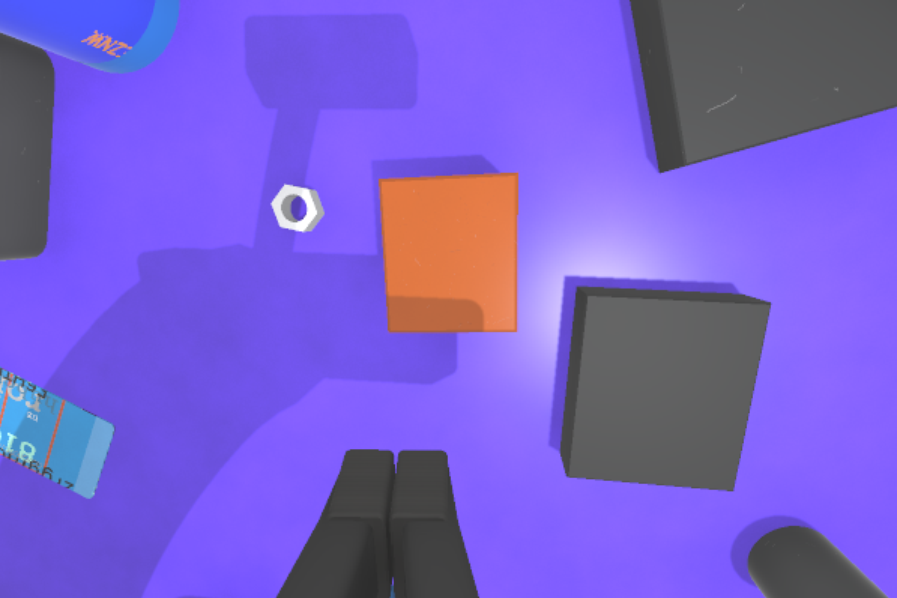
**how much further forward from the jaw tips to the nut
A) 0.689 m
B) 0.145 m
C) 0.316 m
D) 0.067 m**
B

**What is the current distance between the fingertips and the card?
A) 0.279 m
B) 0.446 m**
A

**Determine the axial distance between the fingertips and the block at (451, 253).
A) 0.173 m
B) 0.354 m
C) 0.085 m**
C

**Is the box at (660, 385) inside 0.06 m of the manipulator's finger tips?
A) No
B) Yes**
A

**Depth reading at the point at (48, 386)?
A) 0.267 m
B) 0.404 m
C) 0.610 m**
A

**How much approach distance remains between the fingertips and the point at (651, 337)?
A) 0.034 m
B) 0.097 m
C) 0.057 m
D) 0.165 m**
B

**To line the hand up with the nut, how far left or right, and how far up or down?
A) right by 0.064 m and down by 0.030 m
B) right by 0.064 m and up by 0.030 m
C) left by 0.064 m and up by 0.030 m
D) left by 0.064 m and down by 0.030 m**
C

